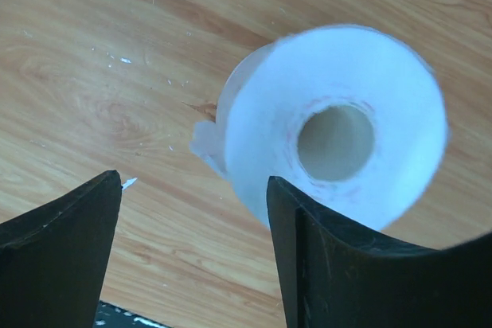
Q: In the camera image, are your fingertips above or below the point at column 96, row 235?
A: Above.
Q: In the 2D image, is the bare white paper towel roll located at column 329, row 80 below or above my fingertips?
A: Above.
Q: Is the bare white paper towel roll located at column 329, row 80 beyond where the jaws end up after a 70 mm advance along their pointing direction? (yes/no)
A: No.
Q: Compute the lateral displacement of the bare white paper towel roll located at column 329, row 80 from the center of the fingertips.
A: Right by 2.5 in.
